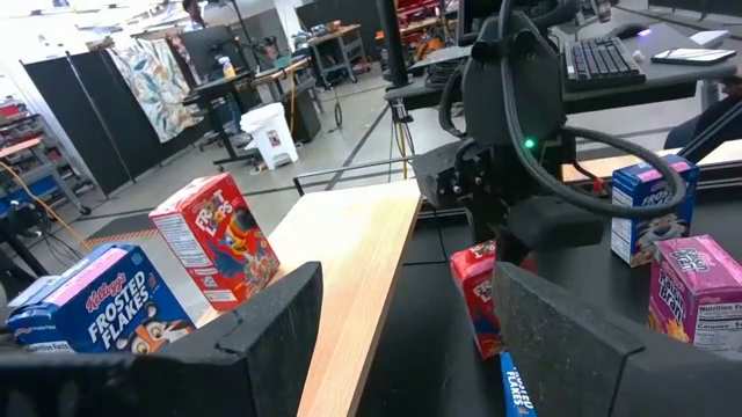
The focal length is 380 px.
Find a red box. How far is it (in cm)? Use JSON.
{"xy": [204, 221], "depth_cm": 33.4}
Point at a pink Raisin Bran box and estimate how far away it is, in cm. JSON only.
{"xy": [697, 272], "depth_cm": 28.8}
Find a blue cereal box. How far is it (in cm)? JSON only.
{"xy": [104, 308], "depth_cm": 24.2}
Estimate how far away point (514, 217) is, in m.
0.284
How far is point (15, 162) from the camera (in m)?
3.594
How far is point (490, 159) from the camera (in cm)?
29.9
